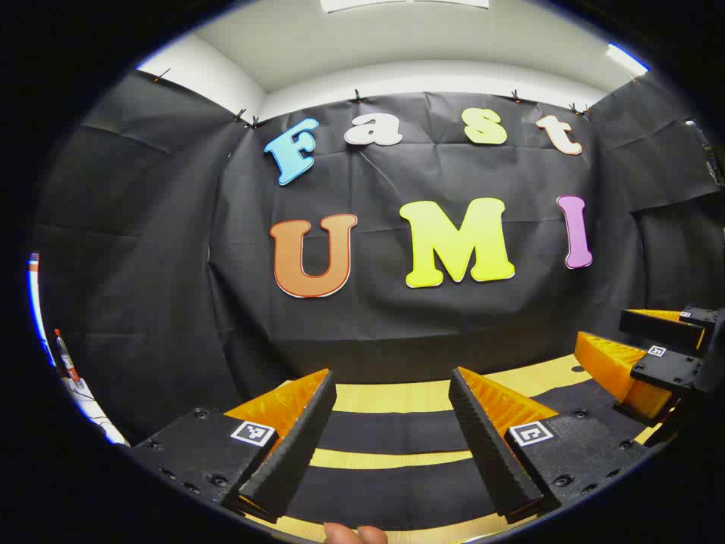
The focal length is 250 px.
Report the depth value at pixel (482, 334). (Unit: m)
0.574 metres.

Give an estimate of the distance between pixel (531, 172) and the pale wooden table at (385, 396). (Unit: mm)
868 millimetres.

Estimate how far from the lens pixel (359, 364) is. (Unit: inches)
24.0 inches.

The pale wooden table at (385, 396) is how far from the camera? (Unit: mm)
501 millimetres.

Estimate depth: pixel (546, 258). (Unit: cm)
55.2 centimetres.

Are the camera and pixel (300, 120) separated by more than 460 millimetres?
Yep.

